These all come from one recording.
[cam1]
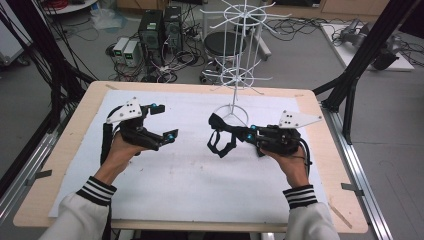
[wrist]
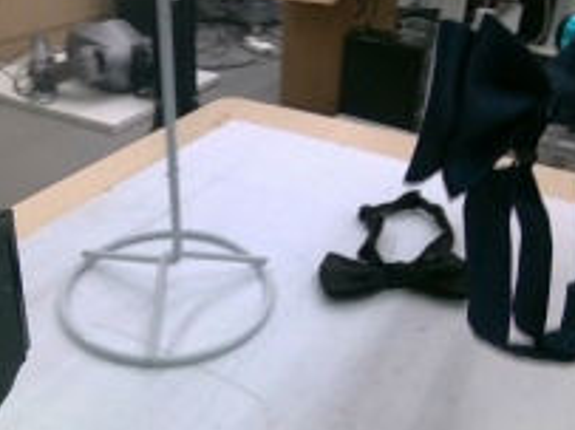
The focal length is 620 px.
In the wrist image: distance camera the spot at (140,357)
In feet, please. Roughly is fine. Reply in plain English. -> The distance between the lens and the spot at (140,357) is 1ft.
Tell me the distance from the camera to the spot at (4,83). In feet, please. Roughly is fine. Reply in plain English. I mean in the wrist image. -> Along the camera's viewing axis, the spot at (4,83) is 8ft out.
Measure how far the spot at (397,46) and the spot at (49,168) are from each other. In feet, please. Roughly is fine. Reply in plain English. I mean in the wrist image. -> The Euclidean distance from the spot at (397,46) to the spot at (49,168) measures 4ft.
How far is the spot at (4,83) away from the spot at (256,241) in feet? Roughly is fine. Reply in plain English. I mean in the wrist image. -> As the crow flies, the spot at (4,83) to the spot at (256,241) is 8ft.
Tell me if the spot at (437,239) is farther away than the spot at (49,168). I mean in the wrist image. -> no
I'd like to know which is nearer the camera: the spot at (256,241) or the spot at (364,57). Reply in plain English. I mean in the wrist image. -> Of the spot at (256,241) and the spot at (364,57), the shallower in depth is the spot at (256,241).
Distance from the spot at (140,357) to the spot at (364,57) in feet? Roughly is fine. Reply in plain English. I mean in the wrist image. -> The real-world distance between the spot at (364,57) and the spot at (140,357) is approximately 7ft.
